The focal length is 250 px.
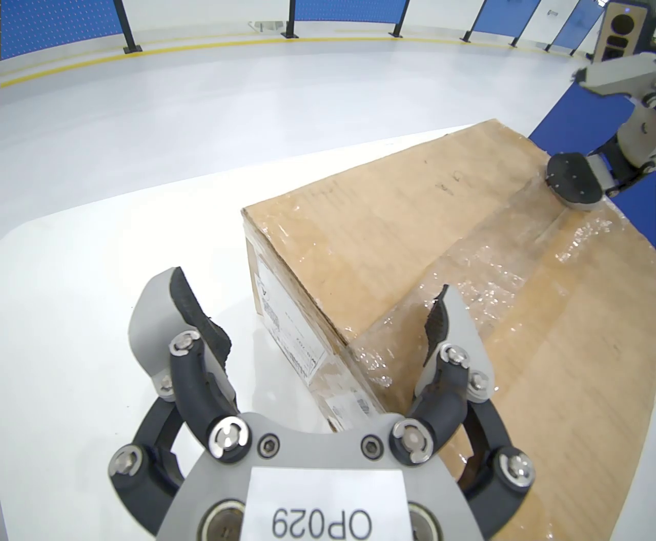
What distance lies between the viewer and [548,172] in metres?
0.209

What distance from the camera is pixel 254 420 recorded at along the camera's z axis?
0.217 feet

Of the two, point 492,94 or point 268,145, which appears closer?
point 268,145

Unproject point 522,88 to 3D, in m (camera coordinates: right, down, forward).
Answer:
(2.447, -2.251, 2.694)

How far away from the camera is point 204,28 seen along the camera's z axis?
6.390 ft

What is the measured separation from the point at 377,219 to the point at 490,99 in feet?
10.770

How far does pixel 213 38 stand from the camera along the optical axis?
2.025 meters

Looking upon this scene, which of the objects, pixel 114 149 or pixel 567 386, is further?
pixel 114 149

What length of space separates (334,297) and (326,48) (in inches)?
122.81

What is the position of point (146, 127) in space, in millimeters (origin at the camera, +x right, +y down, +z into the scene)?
(-993, -862, 1356)

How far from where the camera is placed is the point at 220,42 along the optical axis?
2.011 m

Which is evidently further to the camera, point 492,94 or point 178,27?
point 492,94

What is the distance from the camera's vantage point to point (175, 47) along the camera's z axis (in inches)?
73.63

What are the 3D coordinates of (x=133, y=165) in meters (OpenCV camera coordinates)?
(-0.941, -0.569, 1.203)

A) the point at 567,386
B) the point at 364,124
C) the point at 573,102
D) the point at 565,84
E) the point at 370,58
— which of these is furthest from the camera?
the point at 565,84

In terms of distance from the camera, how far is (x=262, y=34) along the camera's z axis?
7.204ft

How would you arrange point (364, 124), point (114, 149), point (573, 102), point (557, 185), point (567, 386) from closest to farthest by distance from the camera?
point (567, 386), point (557, 185), point (573, 102), point (114, 149), point (364, 124)

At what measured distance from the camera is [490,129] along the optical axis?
0.237 metres

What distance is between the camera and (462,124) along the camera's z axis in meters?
1.964

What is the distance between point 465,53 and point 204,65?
10.826ft

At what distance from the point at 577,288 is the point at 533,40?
262.82 inches

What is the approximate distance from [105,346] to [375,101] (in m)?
2.315

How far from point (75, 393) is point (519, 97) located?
13.119 ft
